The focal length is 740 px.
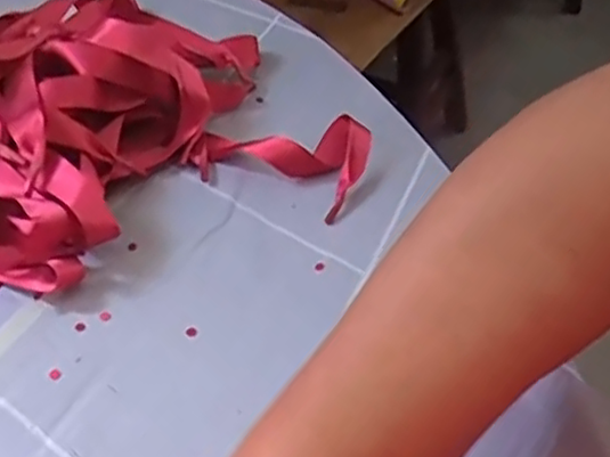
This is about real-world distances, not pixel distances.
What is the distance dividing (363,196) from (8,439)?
0.230m

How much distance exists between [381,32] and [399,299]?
3.701ft

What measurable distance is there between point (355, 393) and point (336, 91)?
352mm

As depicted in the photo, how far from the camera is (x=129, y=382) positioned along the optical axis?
0.351 m

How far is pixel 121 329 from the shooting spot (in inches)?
14.59

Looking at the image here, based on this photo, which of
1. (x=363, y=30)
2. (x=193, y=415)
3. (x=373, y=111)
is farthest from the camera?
(x=363, y=30)

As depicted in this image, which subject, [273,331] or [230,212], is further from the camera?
[230,212]

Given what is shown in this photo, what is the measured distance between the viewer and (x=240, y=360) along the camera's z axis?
360mm

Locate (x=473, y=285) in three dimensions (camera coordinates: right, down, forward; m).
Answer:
(0.050, 0.017, 0.222)

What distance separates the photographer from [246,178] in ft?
1.456

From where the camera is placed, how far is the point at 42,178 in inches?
15.36

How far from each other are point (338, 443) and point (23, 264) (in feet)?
0.812

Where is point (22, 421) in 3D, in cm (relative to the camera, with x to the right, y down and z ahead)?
(-13.1, 8.9, 33.6)

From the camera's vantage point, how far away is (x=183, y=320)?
37.5 centimetres

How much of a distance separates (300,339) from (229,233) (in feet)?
0.272

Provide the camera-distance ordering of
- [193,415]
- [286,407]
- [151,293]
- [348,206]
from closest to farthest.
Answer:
[286,407] → [193,415] → [151,293] → [348,206]

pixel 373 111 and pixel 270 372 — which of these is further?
pixel 373 111

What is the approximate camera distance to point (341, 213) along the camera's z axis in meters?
0.424

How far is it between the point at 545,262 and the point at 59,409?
0.232 metres

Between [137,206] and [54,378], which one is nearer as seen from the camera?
[54,378]

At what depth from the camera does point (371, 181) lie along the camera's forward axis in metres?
0.440

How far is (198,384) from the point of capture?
1.150ft

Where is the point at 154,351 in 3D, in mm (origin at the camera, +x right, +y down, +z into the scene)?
(-75, 61, 364)
